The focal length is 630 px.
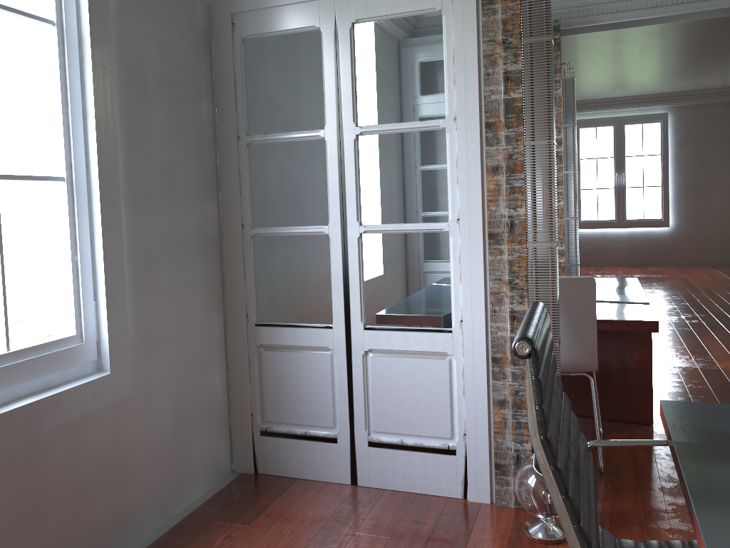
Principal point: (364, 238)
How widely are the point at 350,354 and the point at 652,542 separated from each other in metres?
1.54

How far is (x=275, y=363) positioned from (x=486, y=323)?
3.36ft

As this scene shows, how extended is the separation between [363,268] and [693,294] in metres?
6.59

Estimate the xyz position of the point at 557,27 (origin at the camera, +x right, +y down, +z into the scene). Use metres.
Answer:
(1.64, -1.80, 5.37)

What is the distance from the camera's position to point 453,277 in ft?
8.72

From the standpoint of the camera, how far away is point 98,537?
2264mm

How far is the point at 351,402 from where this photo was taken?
285 centimetres

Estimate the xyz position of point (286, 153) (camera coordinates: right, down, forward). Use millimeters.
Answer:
(-358, -393, 2899)

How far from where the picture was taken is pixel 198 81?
289 centimetres

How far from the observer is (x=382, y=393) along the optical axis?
281 cm

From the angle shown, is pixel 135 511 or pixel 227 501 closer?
pixel 135 511

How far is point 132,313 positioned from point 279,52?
1.32 meters

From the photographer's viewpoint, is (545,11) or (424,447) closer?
(545,11)

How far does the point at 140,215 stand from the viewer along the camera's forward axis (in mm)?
2507

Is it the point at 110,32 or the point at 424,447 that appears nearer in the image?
the point at 110,32

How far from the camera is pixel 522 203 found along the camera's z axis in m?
2.52

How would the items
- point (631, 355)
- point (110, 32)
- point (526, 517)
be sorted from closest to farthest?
point (110, 32) < point (526, 517) < point (631, 355)

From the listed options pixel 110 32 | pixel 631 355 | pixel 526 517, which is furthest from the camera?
pixel 631 355

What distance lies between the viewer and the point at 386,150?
8.97ft

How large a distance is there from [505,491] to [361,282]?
1056 millimetres

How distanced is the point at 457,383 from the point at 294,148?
4.17 feet

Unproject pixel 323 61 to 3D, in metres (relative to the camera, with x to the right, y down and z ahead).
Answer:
(-0.19, -0.78, 2.80)

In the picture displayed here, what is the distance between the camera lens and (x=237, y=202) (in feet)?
9.76
